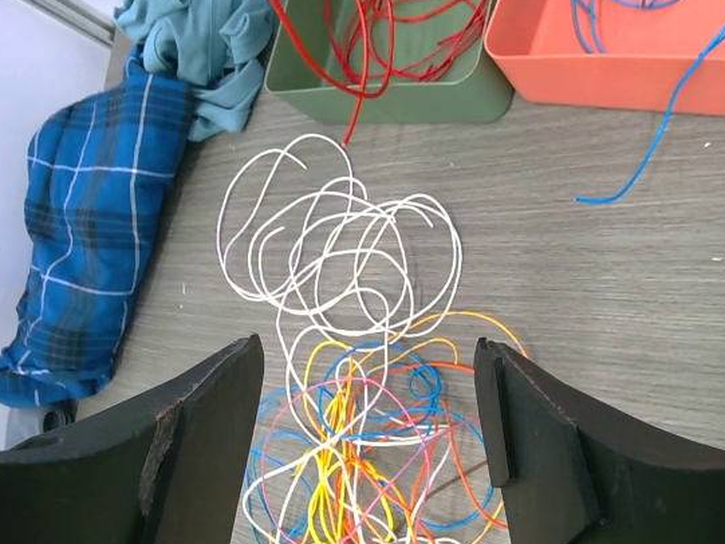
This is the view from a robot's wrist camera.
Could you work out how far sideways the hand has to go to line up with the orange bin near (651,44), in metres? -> right by 0.163 m
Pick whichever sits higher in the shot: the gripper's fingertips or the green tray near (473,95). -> the green tray near (473,95)
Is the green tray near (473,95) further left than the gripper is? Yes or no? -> no
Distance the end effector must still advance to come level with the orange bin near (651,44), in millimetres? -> 228 mm
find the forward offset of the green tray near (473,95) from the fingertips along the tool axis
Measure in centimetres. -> 21.9 cm
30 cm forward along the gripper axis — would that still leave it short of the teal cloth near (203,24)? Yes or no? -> yes
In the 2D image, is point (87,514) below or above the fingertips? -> below
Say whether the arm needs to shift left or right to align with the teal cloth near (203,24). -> left
